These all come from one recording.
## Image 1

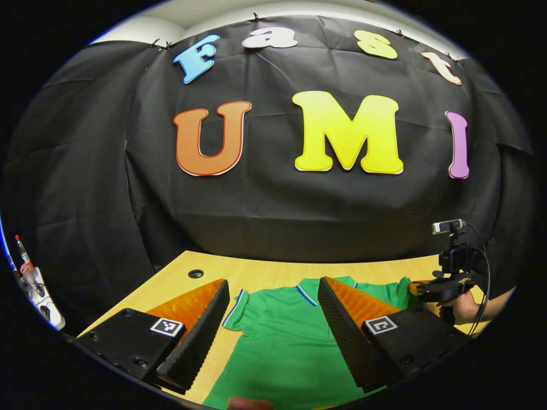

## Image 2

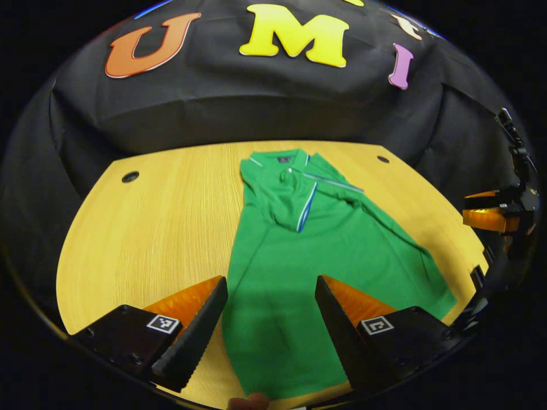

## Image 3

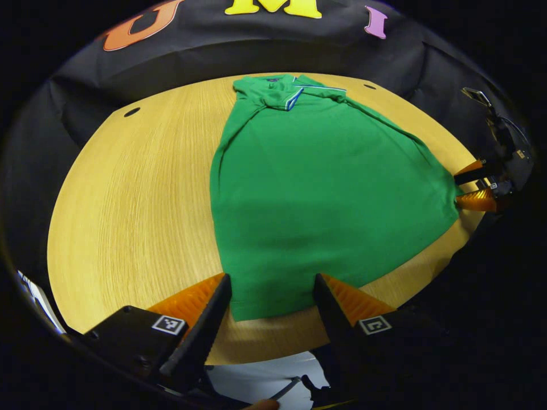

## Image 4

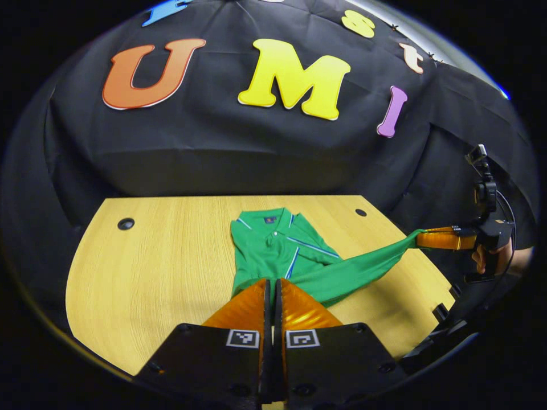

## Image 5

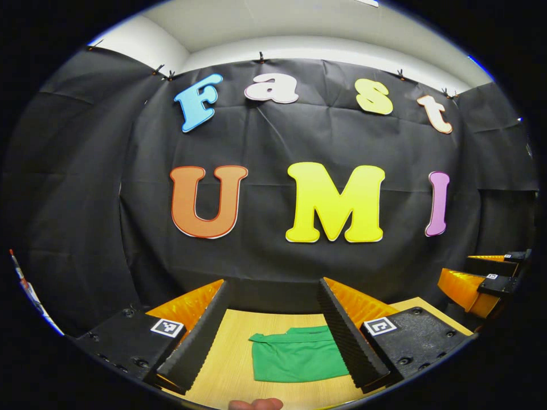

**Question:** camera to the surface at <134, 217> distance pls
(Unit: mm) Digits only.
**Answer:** 572

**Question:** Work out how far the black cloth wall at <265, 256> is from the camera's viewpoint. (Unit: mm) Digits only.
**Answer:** 579

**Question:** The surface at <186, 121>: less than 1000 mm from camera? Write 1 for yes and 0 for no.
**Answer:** 1

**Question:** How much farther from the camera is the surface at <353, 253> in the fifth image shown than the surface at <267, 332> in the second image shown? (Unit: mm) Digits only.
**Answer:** 387

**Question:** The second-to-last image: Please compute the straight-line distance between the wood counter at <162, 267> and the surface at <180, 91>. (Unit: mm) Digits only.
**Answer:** 506

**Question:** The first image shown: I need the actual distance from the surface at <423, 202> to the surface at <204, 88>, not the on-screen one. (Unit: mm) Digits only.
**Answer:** 893

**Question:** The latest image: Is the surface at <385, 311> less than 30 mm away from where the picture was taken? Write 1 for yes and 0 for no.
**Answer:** 0

